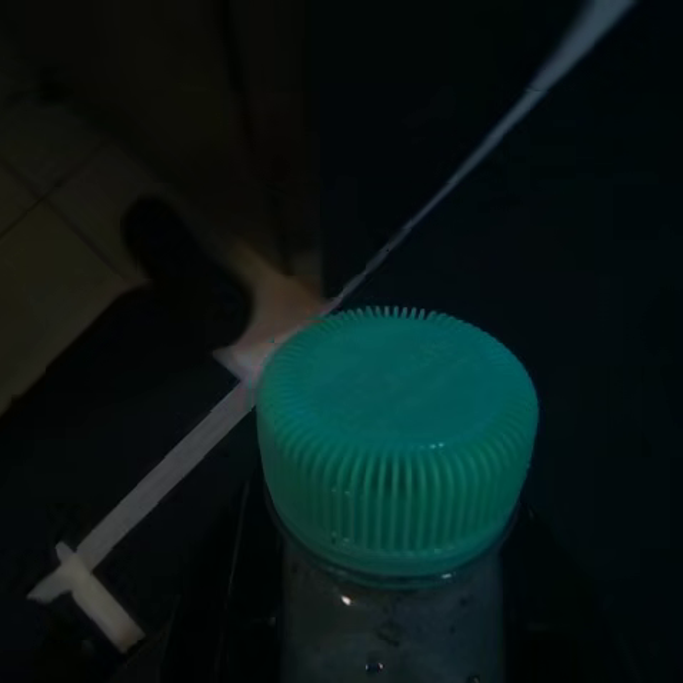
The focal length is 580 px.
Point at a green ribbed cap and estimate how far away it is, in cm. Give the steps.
Position in the image: (397, 413)
Endpoints: (260, 442), (532, 442)
Apparent size = 532 - 260 = 272 px
True size ~ 3.2 cm
Depth = focal length * true size / apparent size = 580 * 3.2 / 272 = 6.8 cm
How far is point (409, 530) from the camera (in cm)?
6.3
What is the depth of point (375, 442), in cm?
6.4
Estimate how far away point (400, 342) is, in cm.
7.8
